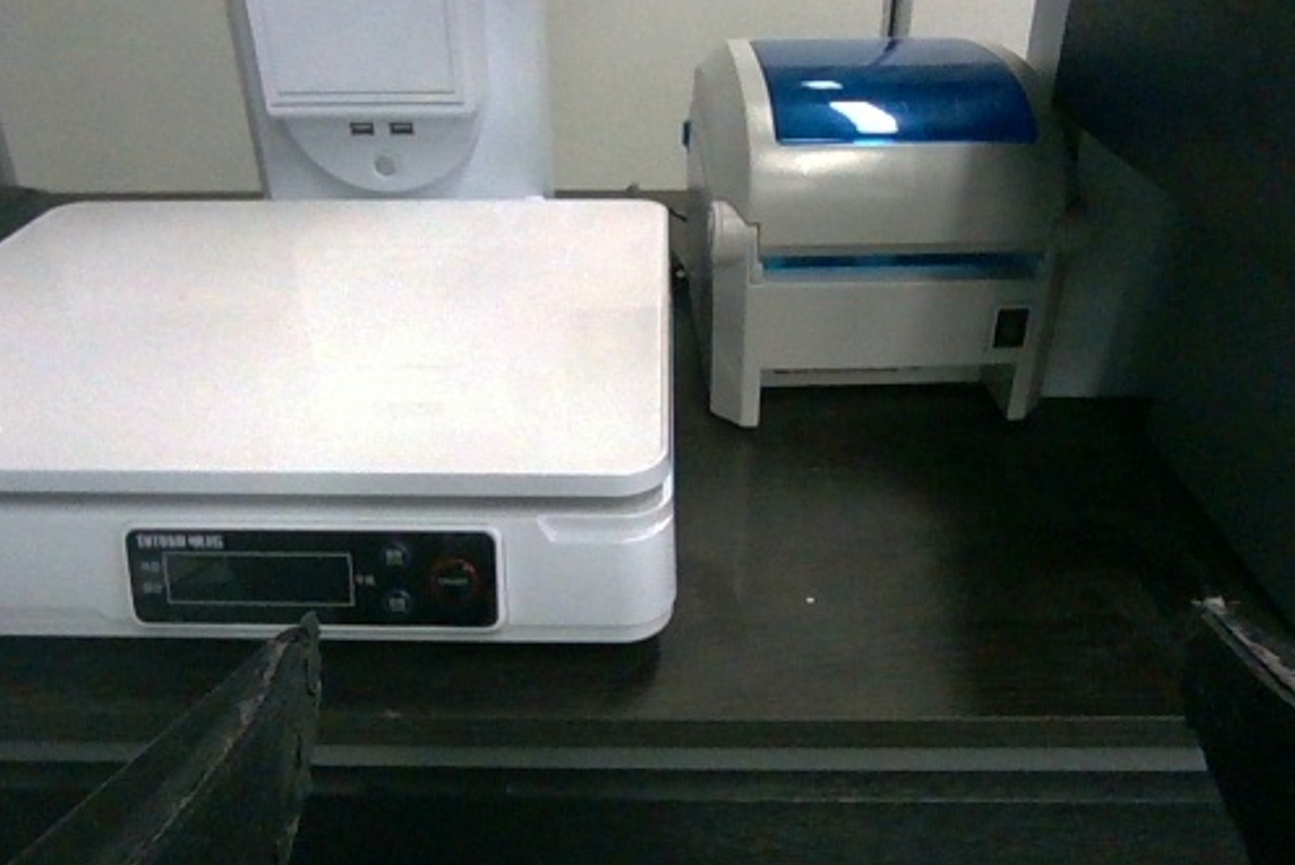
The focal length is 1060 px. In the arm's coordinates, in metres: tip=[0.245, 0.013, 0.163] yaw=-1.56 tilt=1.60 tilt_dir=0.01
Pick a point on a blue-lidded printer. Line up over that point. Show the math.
Blue-lidded printer: pixel (878, 184)
Going straight down, the gripper lands: below the image
Gap right in the image ≈ 0.093 m
Gap up in the image ≈ 0.403 m
Image right, in the arm's axes = (cos(yaw), sin(yaw)) = (cos(-1.56), sin(-1.56)) = (0.011, -1.000)
Image up, in the arm's axes = (-sin(yaw), cos(yaw)) = (1.000, 0.011)
Move = gap right × image right + gap up × image up = 0.093 × (0.011, -1.000) + 0.403 × (1.000, 0.011) = (0.404, -0.089) m
Goal = tip + move = (0.245, 0.013) + (0.404, -0.089) = (0.649, -0.076) m
Distance to move = √(0.404² + (-0.089)²) = 0.414 m
Lined up already (within 0.02 m)? 0.414 ≥ 0.02, so no
